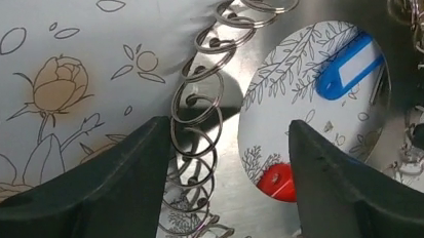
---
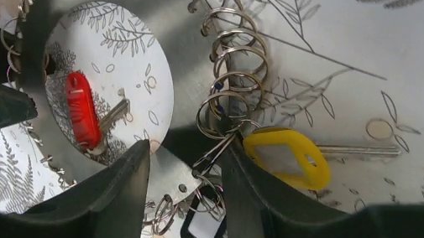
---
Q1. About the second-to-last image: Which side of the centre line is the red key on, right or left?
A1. right

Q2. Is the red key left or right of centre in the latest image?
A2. left

